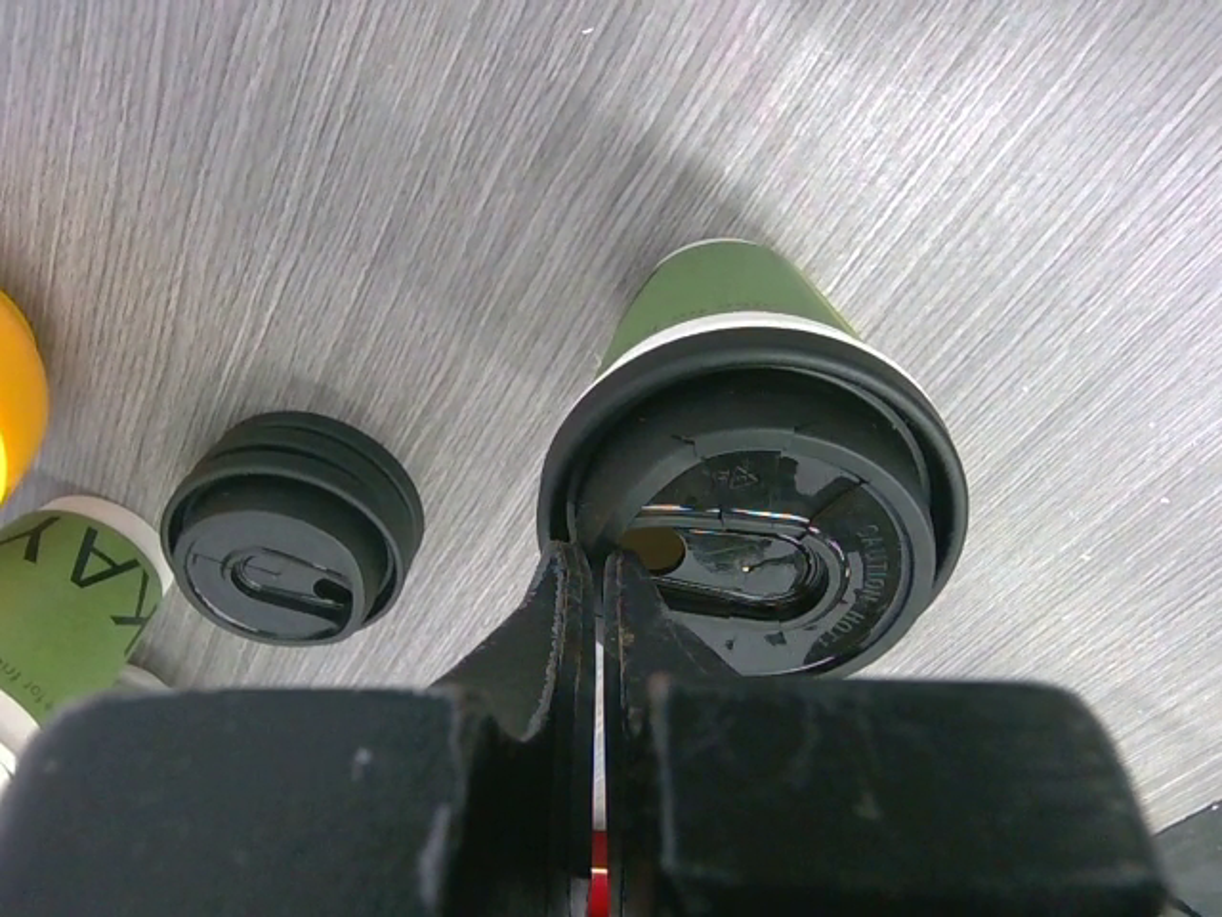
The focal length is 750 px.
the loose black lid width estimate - 8.3 centimeters.
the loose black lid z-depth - 25.6 centimeters.
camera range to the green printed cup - 27.3 centimeters.
